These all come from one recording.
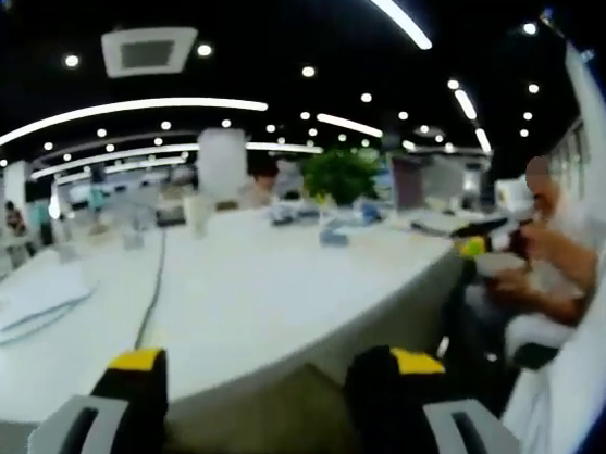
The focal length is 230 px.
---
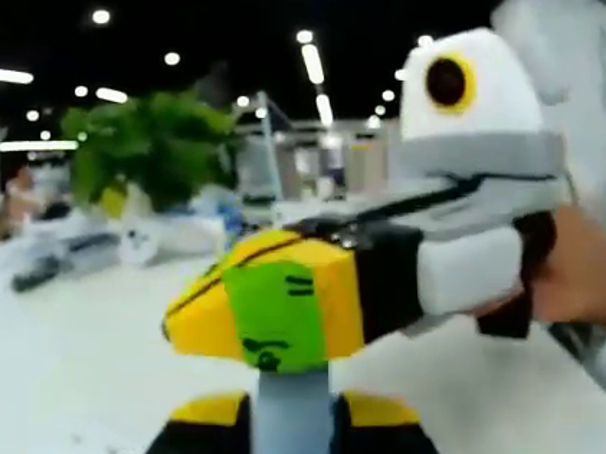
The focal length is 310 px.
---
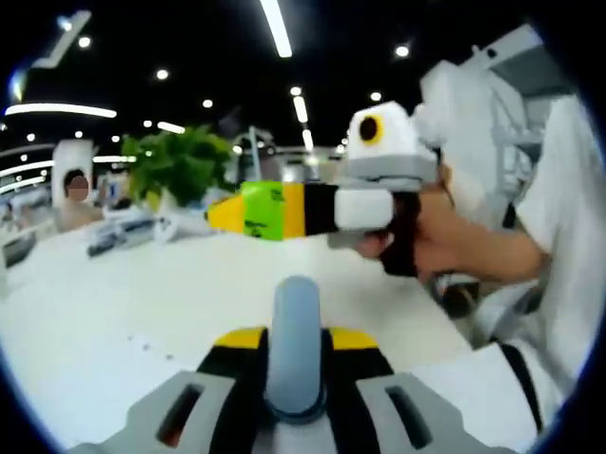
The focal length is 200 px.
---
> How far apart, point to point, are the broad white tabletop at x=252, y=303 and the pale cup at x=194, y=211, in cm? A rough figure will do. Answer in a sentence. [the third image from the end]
It comes to 50 cm.
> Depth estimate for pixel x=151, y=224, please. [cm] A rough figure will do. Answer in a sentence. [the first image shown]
It's 99 cm away.
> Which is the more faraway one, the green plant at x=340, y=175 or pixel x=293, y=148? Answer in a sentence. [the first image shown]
Pixel x=293, y=148 lies farther out.
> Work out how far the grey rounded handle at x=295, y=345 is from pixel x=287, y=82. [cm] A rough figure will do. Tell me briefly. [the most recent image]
Looks like 405 cm.
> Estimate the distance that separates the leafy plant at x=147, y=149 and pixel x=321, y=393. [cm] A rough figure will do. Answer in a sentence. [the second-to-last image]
My estimate is 40 cm.
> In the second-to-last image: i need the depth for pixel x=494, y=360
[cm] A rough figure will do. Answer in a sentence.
It's about 15 cm away.
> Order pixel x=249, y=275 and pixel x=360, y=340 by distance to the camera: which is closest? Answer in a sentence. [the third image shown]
Pixel x=360, y=340 sits closer.
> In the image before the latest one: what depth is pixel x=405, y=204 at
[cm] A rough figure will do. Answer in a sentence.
I'd say 11 cm.
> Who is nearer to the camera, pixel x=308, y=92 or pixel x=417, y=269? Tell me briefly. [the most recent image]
Pixel x=417, y=269, it seems.
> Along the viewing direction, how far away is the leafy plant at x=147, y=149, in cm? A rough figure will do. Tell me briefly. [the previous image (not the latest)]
37 cm.
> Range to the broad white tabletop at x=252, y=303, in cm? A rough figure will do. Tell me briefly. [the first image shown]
Maybe 29 cm.
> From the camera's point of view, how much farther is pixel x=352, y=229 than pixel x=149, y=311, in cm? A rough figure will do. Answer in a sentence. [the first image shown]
It's 48 cm deeper.
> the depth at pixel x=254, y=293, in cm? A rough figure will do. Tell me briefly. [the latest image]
Somewhere near 19 cm.
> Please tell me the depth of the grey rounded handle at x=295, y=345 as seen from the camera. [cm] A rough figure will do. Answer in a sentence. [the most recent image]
The depth is 7 cm.
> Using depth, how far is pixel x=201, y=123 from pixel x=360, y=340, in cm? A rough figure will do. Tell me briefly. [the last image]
roughly 559 cm
